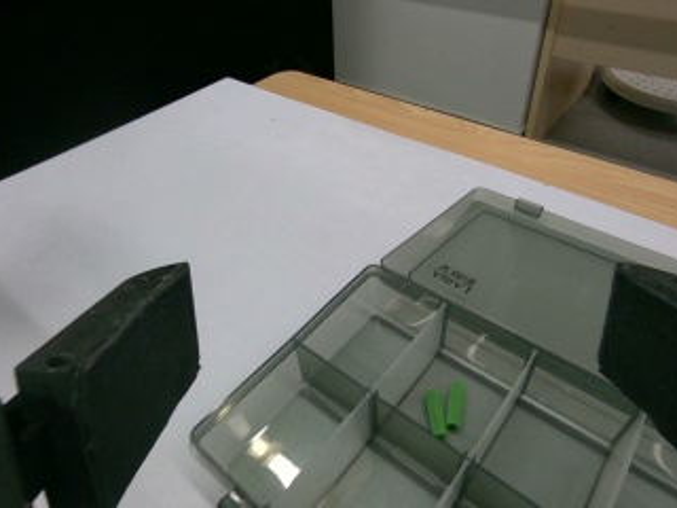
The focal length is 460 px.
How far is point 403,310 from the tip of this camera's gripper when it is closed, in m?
0.176

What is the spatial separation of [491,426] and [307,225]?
8.27 inches

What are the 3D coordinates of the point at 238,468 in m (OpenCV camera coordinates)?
(-0.048, 0.104, 0.224)

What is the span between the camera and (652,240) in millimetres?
308

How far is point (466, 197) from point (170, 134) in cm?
31.4

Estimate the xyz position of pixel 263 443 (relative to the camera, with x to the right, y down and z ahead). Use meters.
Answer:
(-0.037, 0.095, 0.232)

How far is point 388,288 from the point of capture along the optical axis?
26.5cm

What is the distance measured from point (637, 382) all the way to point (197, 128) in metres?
0.477

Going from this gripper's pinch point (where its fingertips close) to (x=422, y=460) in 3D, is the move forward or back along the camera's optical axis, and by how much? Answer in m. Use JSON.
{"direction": "forward", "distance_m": 0.096}

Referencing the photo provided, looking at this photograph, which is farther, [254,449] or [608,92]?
[608,92]

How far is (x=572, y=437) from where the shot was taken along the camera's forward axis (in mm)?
219

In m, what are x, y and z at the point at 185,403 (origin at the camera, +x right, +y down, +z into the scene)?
(-0.083, 0.081, 0.252)

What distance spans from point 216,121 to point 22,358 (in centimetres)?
29.7

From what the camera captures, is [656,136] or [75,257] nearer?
[75,257]

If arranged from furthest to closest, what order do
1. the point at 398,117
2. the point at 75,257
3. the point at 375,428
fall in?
the point at 398,117
the point at 75,257
the point at 375,428

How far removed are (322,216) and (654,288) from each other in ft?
0.960

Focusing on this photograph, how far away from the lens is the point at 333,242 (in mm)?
337

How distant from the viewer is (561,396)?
0.234 metres

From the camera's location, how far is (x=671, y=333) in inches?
2.90

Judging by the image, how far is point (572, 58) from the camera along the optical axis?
4.026 ft

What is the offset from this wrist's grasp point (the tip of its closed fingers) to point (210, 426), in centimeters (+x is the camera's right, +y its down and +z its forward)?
(-6.9, 6.8, 8.9)

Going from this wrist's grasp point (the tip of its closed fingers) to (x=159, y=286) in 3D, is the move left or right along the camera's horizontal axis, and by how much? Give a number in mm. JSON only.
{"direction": "left", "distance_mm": 43}

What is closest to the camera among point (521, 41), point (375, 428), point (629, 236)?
point (375, 428)

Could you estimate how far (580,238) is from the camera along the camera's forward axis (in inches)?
12.25

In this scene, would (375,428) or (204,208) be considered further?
(204,208)

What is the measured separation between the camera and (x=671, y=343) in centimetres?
7.4
